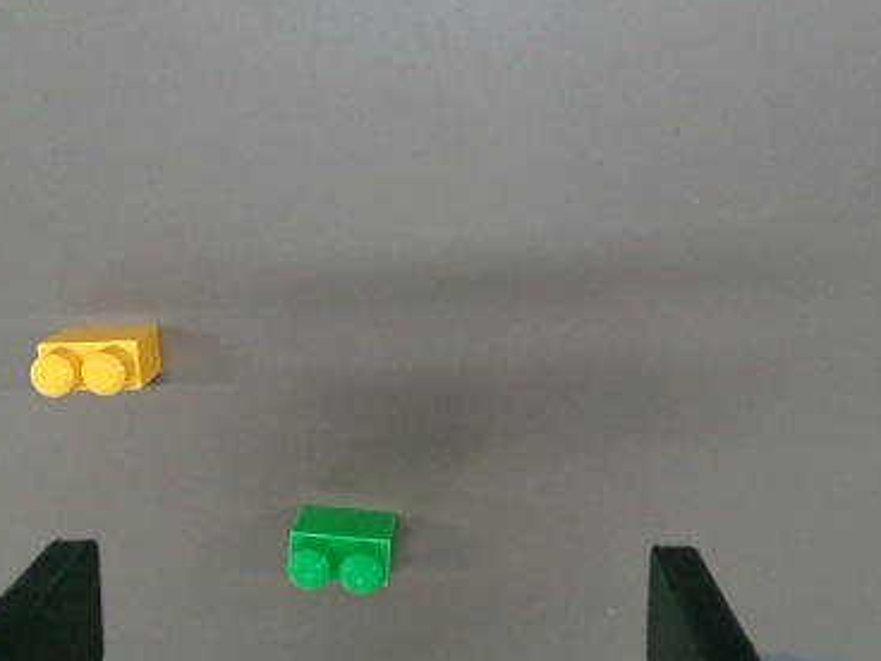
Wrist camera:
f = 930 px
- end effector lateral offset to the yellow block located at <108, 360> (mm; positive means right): -185
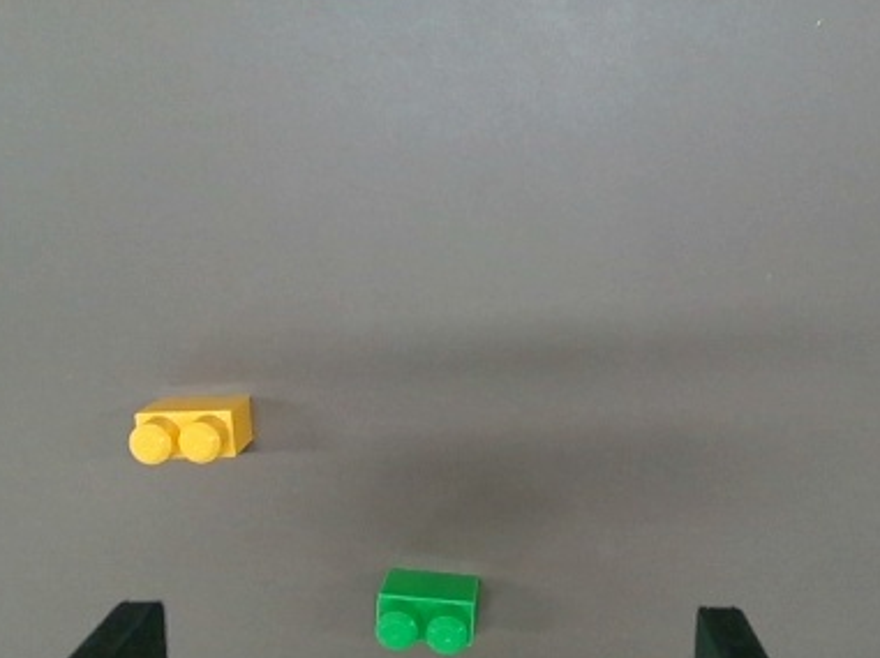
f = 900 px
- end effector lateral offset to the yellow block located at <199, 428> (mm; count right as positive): -170
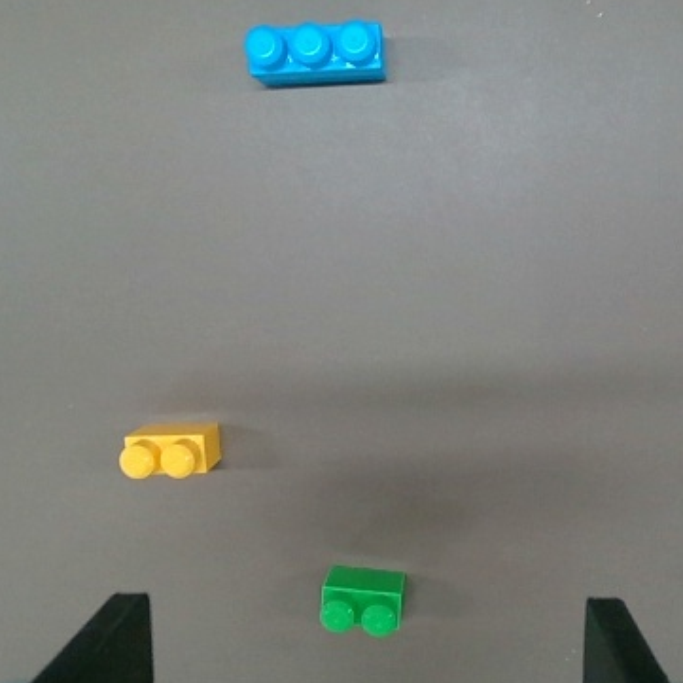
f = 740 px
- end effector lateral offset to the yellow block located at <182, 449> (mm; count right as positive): -167
